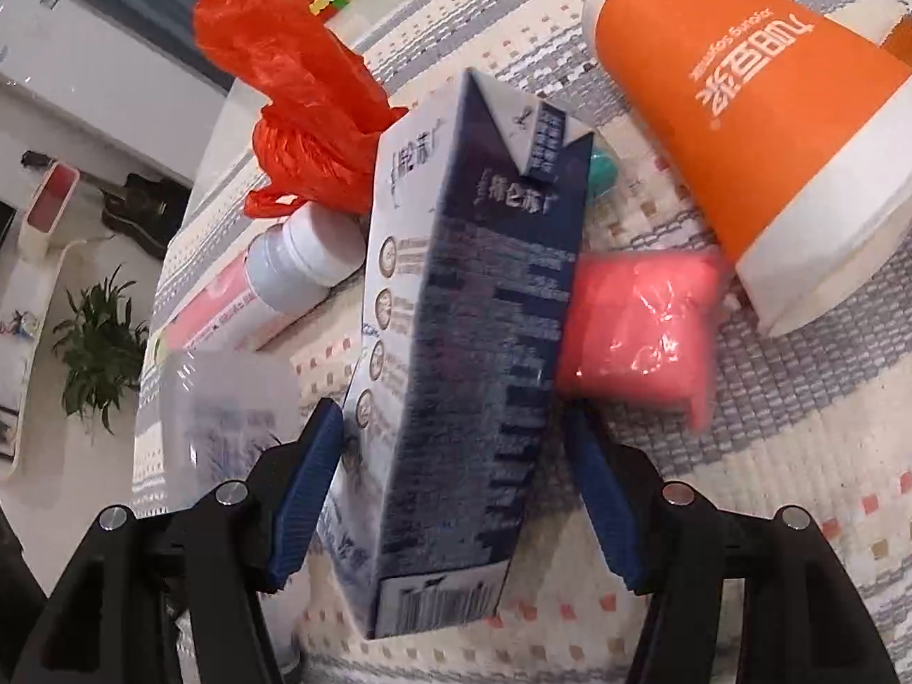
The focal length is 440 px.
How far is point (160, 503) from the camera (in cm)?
28.1
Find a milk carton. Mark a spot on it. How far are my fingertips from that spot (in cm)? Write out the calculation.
Where the fingertips would meet: at (462, 424), depth ≈ 12.9 cm
Milk carton: at (459, 339), depth ≈ 9.0 cm
Ahead = object depth - fingertip depth = 9.0 - 12.9 = -3.9 cm
Right of the fingertips ≈ -0.1 cm
Down from the fingertips ≈ -2.9 cm
Straight-line distance = √(ahead² + right² + down²) = √((-3.9)² + (-0.1)² + (-2.9)²) = 4.9 cm
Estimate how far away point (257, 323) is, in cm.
19.8
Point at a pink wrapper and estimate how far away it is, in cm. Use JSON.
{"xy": [635, 332], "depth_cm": 9.7}
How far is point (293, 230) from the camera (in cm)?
17.9
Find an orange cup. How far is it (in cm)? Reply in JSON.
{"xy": [775, 128], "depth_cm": 7.1}
